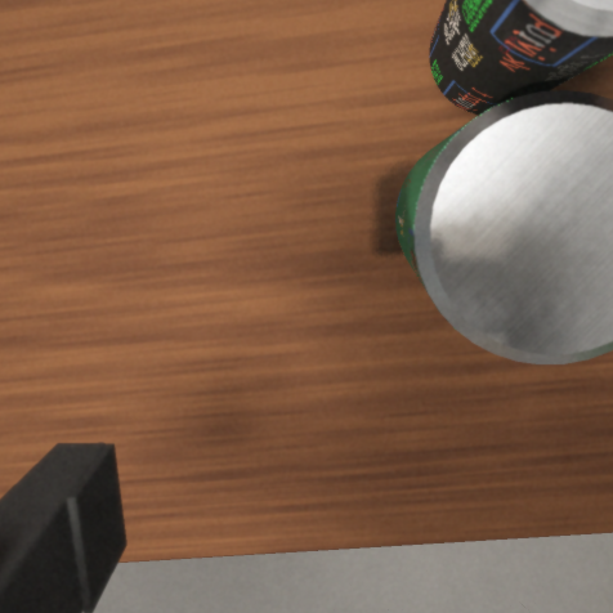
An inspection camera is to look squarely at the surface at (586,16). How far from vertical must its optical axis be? 45 degrees
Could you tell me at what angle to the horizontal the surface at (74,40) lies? 0 degrees
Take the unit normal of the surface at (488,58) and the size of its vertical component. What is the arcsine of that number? 0 degrees
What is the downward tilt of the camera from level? 77 degrees
